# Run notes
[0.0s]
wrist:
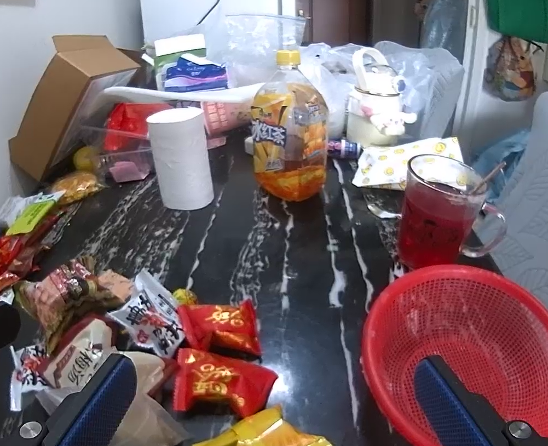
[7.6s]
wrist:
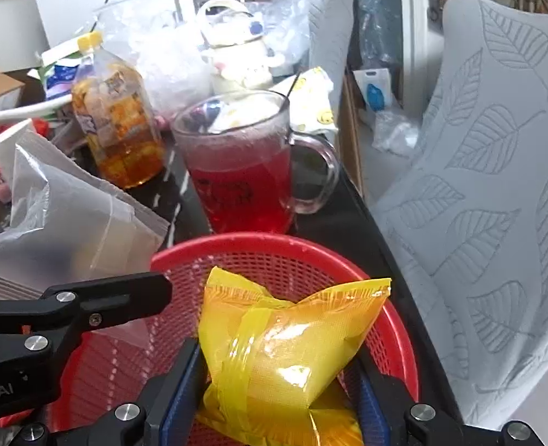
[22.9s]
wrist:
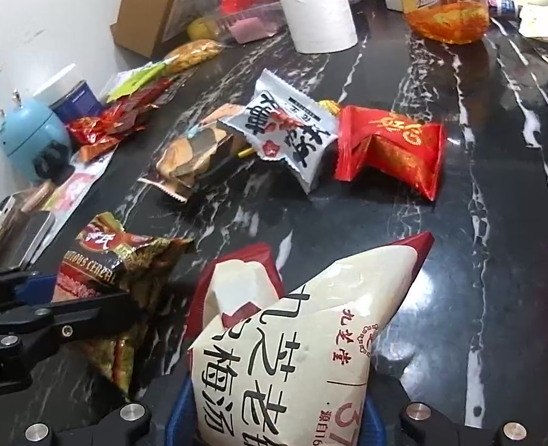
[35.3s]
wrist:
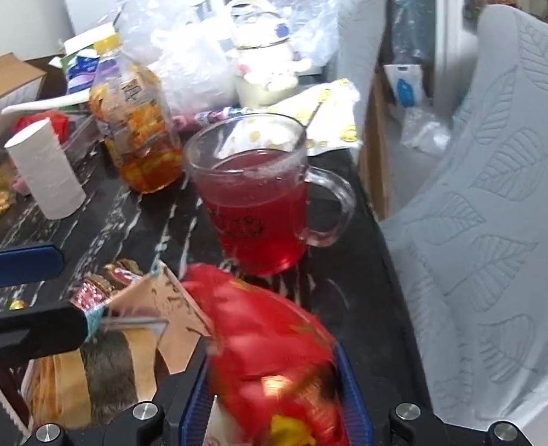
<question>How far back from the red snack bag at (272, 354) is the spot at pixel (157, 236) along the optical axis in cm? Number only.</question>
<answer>22.6</answer>
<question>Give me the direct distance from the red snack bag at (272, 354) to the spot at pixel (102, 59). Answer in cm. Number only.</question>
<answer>36.1</answer>
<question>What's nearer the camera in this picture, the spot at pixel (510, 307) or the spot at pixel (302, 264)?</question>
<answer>spot at pixel (302, 264)</answer>
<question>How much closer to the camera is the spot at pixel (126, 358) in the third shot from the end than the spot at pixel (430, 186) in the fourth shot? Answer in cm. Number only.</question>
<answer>34.3</answer>
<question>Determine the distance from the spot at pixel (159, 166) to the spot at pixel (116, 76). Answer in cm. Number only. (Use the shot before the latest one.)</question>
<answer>32.0</answer>
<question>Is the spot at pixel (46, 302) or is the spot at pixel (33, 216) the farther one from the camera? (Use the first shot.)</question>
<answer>spot at pixel (33, 216)</answer>
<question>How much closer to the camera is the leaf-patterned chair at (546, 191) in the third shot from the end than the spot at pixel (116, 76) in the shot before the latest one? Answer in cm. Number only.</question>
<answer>15.5</answer>
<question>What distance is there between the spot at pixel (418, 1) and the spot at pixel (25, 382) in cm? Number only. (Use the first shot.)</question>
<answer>267.2</answer>
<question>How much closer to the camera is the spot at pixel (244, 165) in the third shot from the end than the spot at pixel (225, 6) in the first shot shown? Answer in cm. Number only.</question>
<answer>67.8</answer>
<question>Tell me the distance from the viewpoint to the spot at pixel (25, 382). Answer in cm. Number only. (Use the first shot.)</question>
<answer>19.6</answer>
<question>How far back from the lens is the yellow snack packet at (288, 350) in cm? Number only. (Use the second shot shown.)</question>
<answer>8.9</answer>
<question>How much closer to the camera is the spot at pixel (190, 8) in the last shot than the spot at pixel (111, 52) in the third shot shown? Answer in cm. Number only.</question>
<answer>7.3</answer>
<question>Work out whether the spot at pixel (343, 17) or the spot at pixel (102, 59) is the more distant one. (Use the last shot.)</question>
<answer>spot at pixel (343, 17)</answer>
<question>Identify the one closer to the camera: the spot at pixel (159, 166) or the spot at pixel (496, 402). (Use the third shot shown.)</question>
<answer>spot at pixel (496, 402)</answer>
